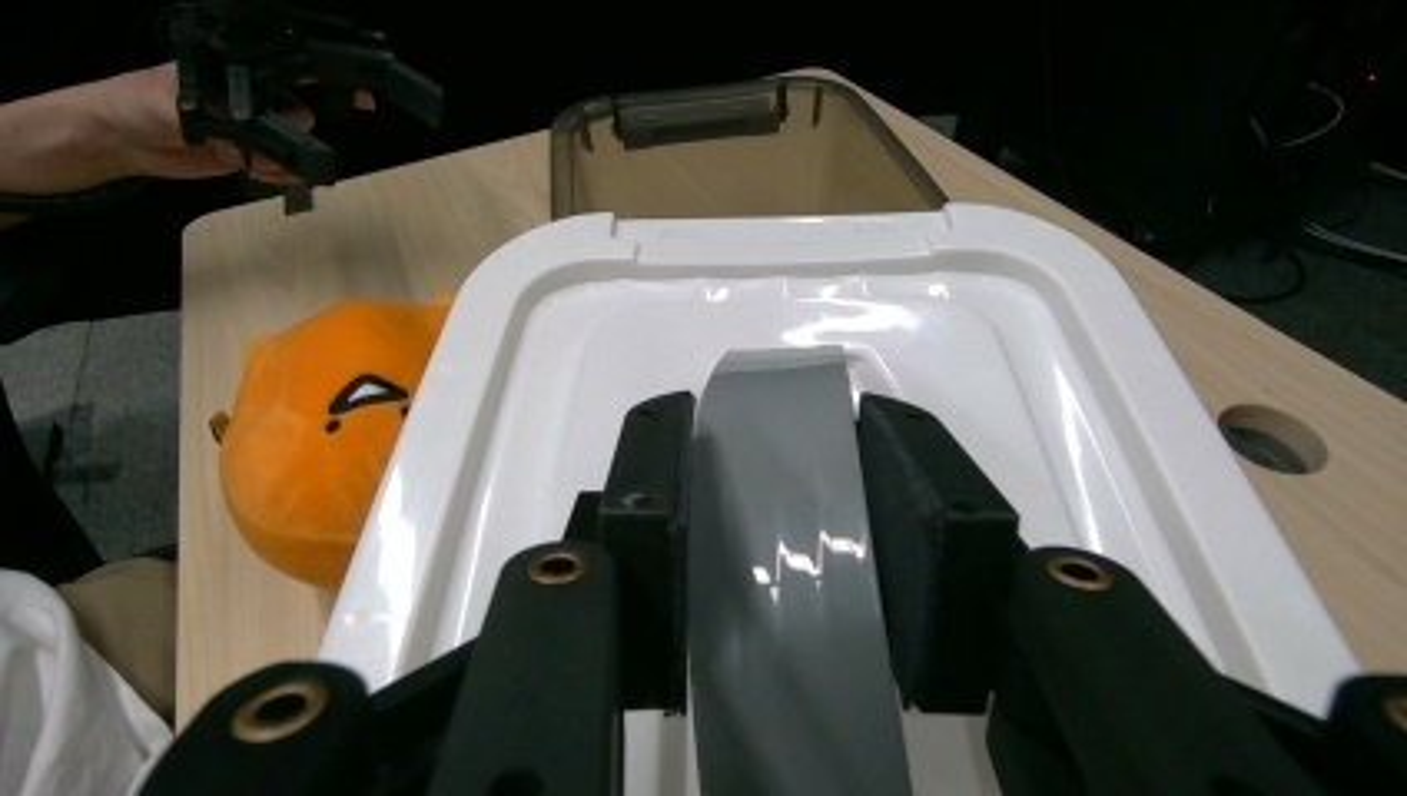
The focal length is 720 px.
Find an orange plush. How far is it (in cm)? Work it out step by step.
Pixel: (330, 383)
Opposite edges: (257, 551), (357, 298)
Size in the image = sqrt((357 - 257)^2 + (551 - 298)^2) = 272 px
Actual size: about 11.1 cm
Distance = focal length * actual size / size in the image = 720 * 11.1 / 272 = 29.4 cm
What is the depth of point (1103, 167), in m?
1.600
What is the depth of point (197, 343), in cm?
45.8
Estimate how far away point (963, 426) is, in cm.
14.8
